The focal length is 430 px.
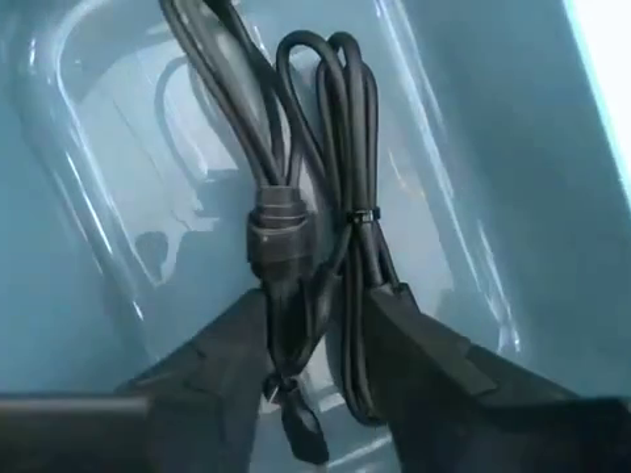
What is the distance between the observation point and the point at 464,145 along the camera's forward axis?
0.443ft

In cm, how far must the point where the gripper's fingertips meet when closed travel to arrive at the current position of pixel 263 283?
1.6

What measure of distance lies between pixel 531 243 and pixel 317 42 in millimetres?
85

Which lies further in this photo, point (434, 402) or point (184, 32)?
point (184, 32)

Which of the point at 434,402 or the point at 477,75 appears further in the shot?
the point at 477,75

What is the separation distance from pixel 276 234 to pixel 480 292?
0.254 ft

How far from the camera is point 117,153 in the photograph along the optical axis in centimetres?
12.8

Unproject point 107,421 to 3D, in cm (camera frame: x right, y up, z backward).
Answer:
(-1.6, -1.5, -3.2)

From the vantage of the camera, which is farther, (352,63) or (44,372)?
(352,63)

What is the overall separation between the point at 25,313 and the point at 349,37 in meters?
0.11

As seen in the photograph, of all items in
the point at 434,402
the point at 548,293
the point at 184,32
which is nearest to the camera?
the point at 434,402

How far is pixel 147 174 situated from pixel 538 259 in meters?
0.12

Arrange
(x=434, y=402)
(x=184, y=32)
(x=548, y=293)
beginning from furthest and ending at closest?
(x=548, y=293)
(x=184, y=32)
(x=434, y=402)

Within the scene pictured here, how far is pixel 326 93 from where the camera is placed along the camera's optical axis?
12.1 centimetres

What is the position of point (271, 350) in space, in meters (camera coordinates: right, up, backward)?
(-0.012, -0.030, -0.113)

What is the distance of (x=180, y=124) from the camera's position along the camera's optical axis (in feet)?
0.43

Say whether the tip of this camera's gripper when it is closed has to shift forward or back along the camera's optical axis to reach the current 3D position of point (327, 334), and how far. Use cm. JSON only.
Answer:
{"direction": "forward", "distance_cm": 2.2}

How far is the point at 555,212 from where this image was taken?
120 mm

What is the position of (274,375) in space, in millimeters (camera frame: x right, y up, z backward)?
(-12, -39, -119)

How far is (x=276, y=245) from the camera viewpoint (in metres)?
0.11

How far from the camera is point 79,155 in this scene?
125 mm

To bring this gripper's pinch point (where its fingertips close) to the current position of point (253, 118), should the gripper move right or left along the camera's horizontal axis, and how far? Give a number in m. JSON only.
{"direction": "left", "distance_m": 0.018}

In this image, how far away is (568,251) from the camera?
121 millimetres

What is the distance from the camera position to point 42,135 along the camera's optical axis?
120 mm

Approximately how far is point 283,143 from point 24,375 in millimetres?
84

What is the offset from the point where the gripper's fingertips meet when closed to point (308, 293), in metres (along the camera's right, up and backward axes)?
(-0.003, 0.002, -0.009)

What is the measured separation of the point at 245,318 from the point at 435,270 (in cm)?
8.1
